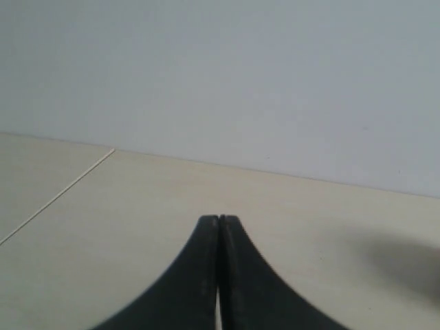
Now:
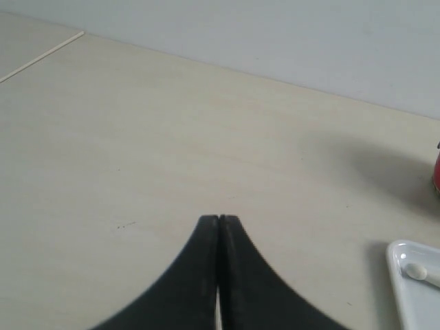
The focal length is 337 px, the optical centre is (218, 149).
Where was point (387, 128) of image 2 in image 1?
[402, 216]
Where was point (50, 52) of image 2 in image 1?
[86, 172]
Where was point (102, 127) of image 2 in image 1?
[132, 243]
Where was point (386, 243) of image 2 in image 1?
out of view
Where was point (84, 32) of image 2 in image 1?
[114, 149]
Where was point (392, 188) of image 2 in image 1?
[413, 282]
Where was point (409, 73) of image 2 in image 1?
[413, 161]
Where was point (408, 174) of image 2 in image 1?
[429, 265]
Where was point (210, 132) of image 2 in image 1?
hidden
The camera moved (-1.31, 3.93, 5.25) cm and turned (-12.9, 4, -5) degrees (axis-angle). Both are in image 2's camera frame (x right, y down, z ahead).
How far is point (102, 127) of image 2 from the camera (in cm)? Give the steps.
Match in image 1: (132, 243)
Lens distortion: small
Corrected for the turn = (132, 243) rotated by (12.9, -4, 5) degrees = (105, 157)
Parallax in y = 157 − 127 = 30 px
Pixels from centre = 157 − 149 = 8 px
Depth = (focal length × move down − pixels from centre × move ahead) / parallax = (337 × 3.93 − 8 × 5.25) / 30 = (1324.41 − 42) / 30 = 1282.41 / 30 = 42.7 cm
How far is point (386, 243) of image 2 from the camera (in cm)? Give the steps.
Match in image 1: out of view, so can't triangulate
Depth ≈ 36.3 cm
